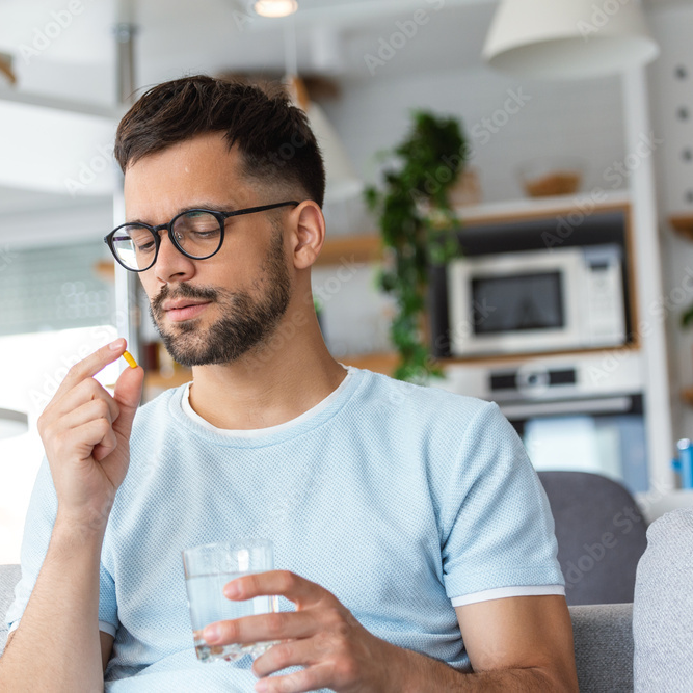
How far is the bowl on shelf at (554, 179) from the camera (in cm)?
479.3
